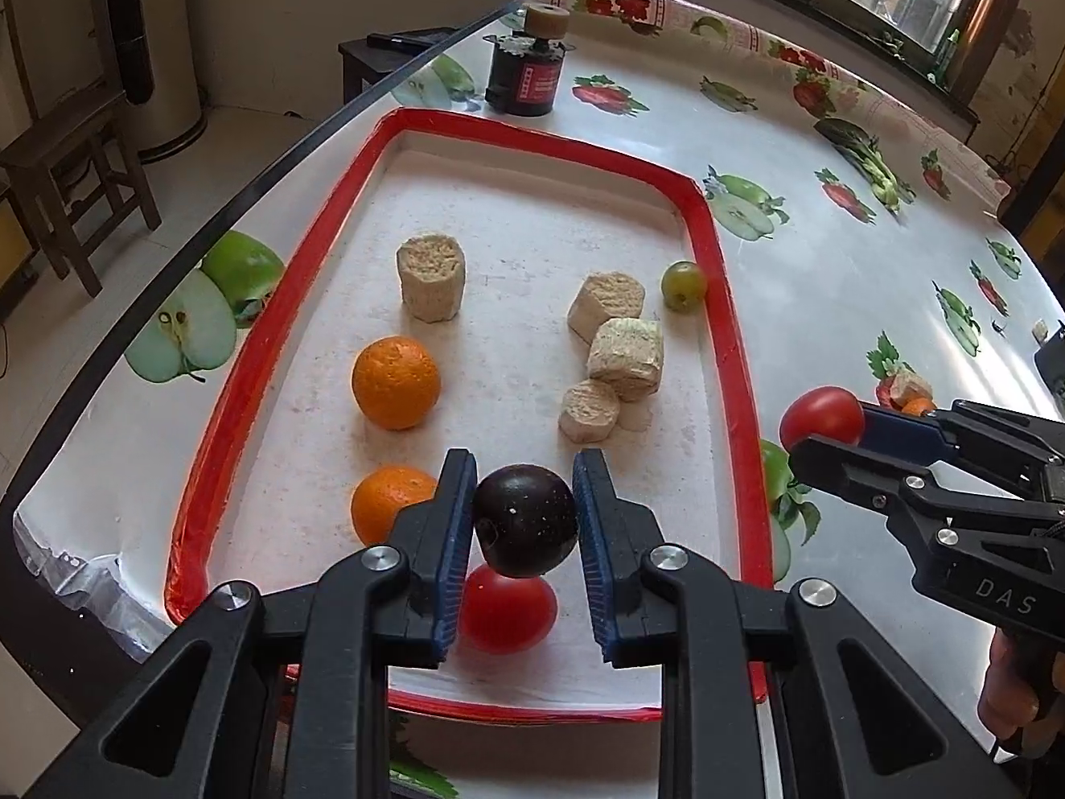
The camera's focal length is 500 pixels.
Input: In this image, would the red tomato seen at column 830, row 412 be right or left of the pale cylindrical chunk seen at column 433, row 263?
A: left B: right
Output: B
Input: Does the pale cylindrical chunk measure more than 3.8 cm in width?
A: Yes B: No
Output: B
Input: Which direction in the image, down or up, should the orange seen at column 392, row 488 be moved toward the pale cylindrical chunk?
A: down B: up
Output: B
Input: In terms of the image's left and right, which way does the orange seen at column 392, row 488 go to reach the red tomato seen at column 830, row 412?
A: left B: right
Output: B
